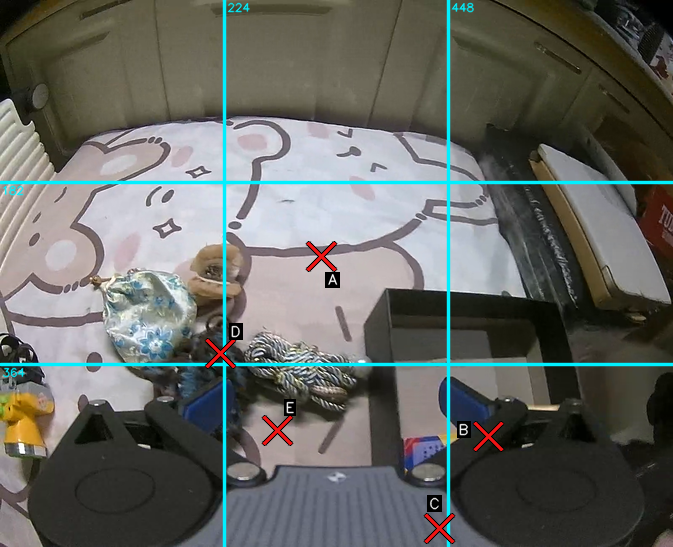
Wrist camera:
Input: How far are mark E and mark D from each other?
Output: 78 mm.
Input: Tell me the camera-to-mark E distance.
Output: 222 mm.
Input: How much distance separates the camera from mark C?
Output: 38 mm.
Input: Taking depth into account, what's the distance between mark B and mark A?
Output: 268 mm.
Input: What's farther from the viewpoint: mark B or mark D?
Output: Mark D.
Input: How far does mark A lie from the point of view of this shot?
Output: 317 mm.
